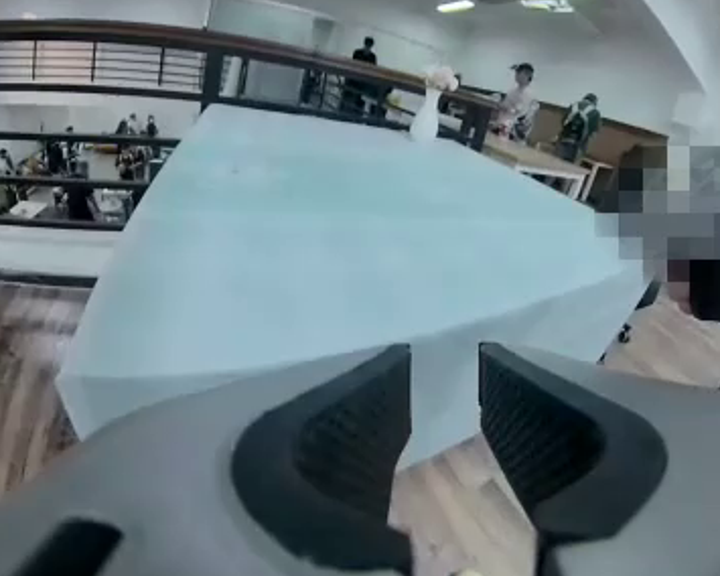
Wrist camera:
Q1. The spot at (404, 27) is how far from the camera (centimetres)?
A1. Close to 491.3 centimetres.

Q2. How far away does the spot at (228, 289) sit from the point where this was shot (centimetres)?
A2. Looks like 27.2 centimetres.

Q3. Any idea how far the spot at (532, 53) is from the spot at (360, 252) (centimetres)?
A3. They're about 633.1 centimetres apart.

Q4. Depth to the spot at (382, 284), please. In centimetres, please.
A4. Estimated at 31.2 centimetres.

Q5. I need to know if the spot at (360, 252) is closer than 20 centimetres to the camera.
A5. No.

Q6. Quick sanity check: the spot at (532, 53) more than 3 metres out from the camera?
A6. Yes.

